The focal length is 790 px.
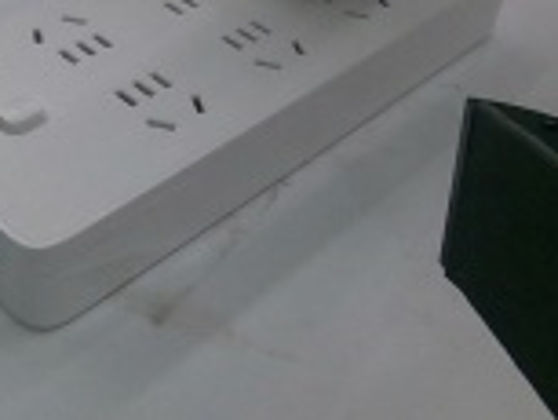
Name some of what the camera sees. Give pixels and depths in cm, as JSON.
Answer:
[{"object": "power strip", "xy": [198, 96], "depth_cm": 21.6}]

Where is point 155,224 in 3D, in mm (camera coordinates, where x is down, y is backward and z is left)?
(4, -198, 31)

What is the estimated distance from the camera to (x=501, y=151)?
0.10 m

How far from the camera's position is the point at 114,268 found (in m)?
0.20

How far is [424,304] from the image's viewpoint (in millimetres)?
216

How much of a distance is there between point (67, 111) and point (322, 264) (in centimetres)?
7.9

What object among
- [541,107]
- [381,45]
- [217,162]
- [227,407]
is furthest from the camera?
[541,107]

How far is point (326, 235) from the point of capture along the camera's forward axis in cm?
22.8

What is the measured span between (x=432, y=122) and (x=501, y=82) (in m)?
0.04

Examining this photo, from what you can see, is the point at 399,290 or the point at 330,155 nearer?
the point at 399,290

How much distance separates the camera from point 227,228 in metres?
0.22

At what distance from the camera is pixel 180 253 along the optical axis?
0.704ft

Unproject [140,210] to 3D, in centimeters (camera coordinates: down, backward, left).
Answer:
(0.0, -19.0, 3.4)

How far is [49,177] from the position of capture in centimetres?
18.5

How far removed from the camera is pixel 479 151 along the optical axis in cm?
10.6

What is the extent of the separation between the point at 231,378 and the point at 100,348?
1.25 inches

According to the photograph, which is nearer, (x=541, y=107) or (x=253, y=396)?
(x=253, y=396)

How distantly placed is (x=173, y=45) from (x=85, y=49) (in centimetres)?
2.6
